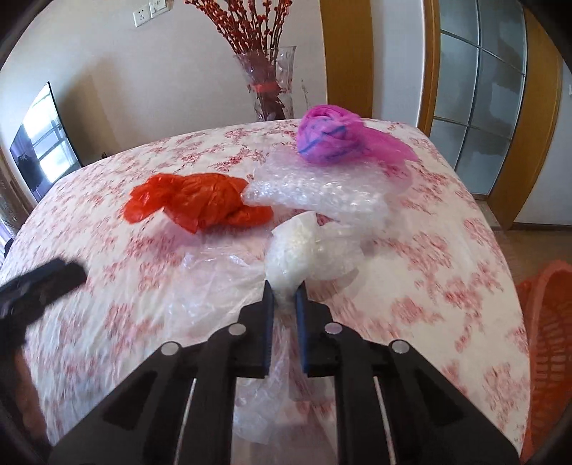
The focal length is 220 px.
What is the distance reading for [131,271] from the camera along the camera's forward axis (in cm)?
17.2

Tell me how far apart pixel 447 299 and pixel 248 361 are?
14.4 centimetres

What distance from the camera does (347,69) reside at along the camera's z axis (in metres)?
0.556

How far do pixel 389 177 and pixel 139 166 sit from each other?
0.404 meters

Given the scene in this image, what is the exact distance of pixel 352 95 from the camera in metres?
0.628

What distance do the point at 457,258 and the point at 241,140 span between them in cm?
32.4

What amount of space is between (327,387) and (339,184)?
0.134m

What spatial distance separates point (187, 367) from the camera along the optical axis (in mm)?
63

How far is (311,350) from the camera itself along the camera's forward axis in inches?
2.79

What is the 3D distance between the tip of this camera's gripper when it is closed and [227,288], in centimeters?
4.9

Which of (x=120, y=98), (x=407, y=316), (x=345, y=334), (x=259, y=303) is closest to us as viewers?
(x=345, y=334)

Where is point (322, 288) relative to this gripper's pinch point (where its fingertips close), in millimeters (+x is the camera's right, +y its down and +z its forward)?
(25, 1, 17)

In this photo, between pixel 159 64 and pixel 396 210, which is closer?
pixel 396 210

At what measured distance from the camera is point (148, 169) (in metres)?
0.310

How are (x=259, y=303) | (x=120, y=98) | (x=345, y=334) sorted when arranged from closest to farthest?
1. (x=345, y=334)
2. (x=259, y=303)
3. (x=120, y=98)

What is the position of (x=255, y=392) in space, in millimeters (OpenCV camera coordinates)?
(-17, 93, 103)

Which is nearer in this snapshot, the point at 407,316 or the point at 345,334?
the point at 345,334

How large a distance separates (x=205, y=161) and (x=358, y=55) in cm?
63.3

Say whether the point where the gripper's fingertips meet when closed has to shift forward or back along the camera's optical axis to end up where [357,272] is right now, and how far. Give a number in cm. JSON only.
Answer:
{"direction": "forward", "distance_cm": 2.2}

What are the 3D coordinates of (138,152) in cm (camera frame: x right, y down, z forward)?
(-32.2, -17.9, 38.4)

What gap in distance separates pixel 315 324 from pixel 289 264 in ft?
0.123

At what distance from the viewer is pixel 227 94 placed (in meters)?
0.684

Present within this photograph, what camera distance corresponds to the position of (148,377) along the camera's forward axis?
51mm

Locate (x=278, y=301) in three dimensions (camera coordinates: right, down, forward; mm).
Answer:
(-3, 36, 113)

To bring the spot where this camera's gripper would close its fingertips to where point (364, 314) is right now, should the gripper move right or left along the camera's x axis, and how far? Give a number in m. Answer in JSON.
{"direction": "right", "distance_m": 0.051}

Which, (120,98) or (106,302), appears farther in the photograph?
(120,98)

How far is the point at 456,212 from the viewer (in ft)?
0.581
